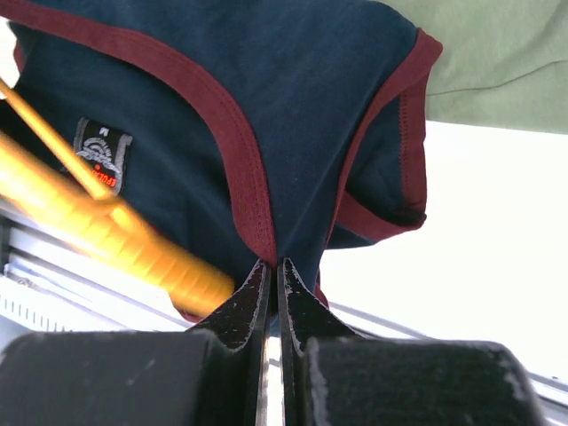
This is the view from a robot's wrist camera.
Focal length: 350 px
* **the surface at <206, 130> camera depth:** 7 in
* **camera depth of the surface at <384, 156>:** 8 in
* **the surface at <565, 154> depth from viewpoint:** 8 in
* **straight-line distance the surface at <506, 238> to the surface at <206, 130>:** 8 in
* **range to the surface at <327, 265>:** 11 in
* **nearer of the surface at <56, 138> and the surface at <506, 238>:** the surface at <56, 138>
